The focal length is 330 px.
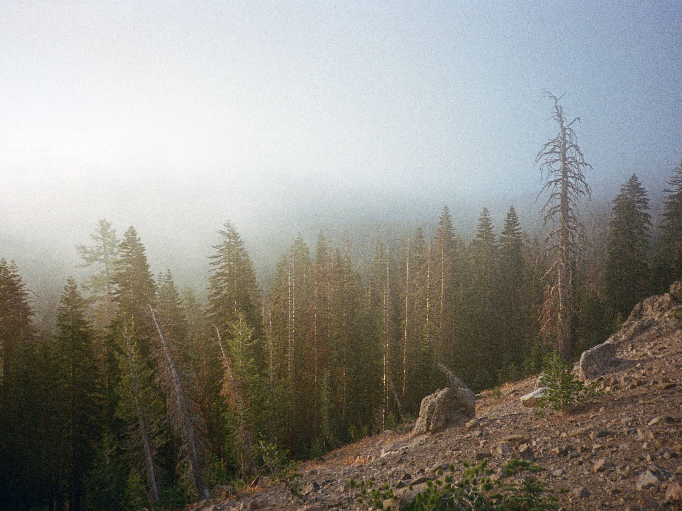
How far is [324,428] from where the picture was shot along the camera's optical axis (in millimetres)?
24153

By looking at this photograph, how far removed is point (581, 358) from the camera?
36.8 ft

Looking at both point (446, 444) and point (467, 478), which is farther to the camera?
point (446, 444)

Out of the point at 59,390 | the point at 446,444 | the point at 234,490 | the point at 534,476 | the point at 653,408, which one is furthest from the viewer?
the point at 59,390

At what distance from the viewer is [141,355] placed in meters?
21.9

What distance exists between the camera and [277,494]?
9.37 meters

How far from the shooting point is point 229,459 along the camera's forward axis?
2120 cm

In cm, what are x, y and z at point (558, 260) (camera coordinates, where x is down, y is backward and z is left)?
(26, -1431, -966)

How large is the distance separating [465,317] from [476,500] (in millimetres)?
33906

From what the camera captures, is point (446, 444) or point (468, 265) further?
point (468, 265)

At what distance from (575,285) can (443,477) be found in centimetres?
1336

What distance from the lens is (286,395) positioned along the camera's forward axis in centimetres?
2319

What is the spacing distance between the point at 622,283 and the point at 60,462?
155 feet

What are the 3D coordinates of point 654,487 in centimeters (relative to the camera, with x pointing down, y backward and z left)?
(350, -480, -473)

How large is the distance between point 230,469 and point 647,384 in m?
28.0

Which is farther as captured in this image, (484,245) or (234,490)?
(484,245)

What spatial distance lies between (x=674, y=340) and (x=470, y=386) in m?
22.1

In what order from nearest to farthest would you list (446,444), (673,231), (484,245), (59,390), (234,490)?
1. (446,444)
2. (234,490)
3. (59,390)
4. (673,231)
5. (484,245)

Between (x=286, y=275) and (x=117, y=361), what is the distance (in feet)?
45.0

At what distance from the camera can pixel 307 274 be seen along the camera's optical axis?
3794 centimetres

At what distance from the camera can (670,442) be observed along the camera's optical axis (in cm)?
578

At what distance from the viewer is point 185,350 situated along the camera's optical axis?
23409mm

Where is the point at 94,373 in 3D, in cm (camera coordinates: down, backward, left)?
(796, -2250, 1645)
